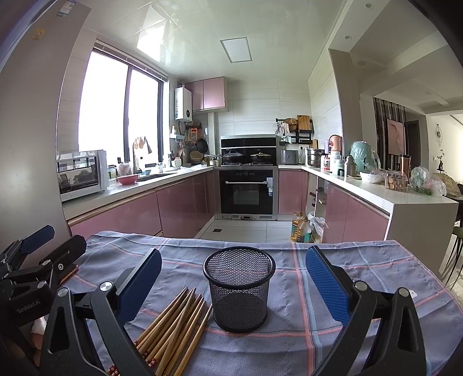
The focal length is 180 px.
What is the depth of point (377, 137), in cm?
235.1
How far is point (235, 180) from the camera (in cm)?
248.4
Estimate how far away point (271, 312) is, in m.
0.23
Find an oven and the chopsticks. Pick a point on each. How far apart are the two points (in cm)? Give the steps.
Oven: pixel (246, 192), depth ~ 250.6 cm
Chopsticks: pixel (176, 327), depth ~ 19.3 cm
Offset in the image plane ~ 39.4 cm
Depth offset = 250.6 - 19.3 = 231.3 cm
Straight-line distance = sqrt(offset in the image plane**2 + depth offset**2) = sqrt(39.4**2 + 231.3**2) = 234.6 cm
